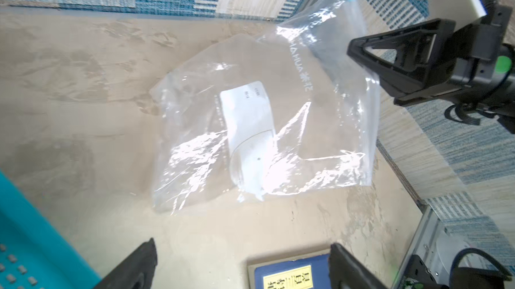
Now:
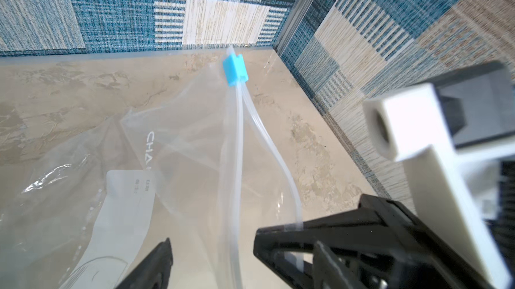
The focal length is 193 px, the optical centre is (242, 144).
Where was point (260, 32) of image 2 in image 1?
[282, 7]
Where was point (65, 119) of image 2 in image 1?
[135, 70]
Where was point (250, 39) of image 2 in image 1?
[272, 13]
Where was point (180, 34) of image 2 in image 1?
[216, 2]
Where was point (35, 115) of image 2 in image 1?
[110, 64]
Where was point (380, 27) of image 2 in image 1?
[394, 6]
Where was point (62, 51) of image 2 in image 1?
[115, 9]
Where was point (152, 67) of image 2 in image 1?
[195, 30]
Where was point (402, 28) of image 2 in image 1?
[414, 7]
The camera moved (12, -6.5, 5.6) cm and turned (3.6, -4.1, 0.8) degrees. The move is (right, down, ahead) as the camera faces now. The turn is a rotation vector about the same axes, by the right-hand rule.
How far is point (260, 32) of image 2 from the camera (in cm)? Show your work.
Same point in image 1: (282, 7)
Lens distortion: small, but non-square pixels can throw off triangulation
Depth by eye: about 61.5 cm
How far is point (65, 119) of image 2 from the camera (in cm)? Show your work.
Same point in image 1: (135, 70)
Lens distortion: small
Without the rotation = (135, 70) rotated by (-3.6, 4.1, -0.8) degrees = (154, 87)
Parallax in x = 154 - 65 = 89 px
Pixels from centre = 154 - 242 = -88 px
Depth = (focal length * move right - pixels from centre * move ahead) / parallax = (193 * 12 - (-88) * 5.6) / 89 = (2316 - (-492.8)) / 89 = 2808.8 / 89 = 31.6 cm
